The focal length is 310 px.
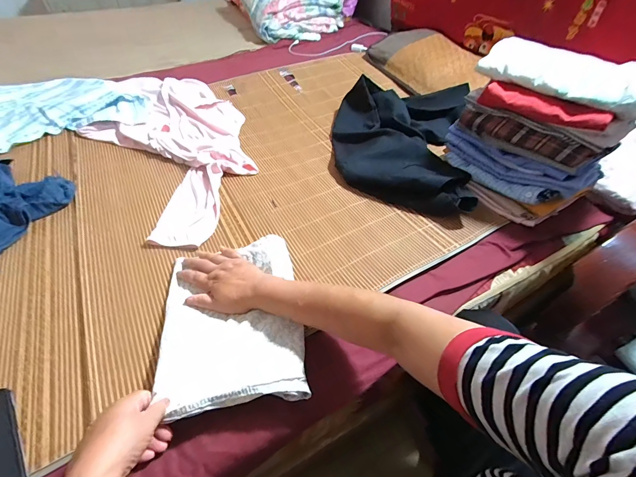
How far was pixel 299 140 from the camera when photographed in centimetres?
91.9

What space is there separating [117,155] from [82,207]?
20.9 cm

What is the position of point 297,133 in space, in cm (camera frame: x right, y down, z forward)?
(-6.3, -32.3, 94.6)

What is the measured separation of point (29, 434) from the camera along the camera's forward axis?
1.266 ft

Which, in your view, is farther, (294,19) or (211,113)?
(294,19)

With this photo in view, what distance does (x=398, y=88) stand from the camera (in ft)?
3.751

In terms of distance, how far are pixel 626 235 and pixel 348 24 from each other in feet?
4.867

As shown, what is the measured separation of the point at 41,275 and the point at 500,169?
3.046 ft

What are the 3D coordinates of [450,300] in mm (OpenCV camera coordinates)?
(255, 119, 597)

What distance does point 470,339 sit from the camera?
0.300 m

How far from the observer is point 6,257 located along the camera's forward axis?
57.0cm

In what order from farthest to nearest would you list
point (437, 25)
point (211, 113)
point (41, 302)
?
1. point (437, 25)
2. point (211, 113)
3. point (41, 302)

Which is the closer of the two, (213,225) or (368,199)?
(213,225)

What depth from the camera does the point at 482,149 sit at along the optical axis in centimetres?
69.7

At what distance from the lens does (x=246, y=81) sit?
110.7 centimetres

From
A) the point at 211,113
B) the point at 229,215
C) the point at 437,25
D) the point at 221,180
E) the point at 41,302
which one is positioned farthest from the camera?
the point at 437,25

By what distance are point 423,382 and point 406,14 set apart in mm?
1624

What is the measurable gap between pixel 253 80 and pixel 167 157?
0.501 m

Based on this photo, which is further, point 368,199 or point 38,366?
point 368,199

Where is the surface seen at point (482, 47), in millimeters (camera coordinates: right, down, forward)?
(635, -739, 1193)

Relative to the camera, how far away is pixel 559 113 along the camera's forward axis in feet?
1.832

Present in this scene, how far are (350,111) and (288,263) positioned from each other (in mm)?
641

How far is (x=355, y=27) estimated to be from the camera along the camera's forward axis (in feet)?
4.905
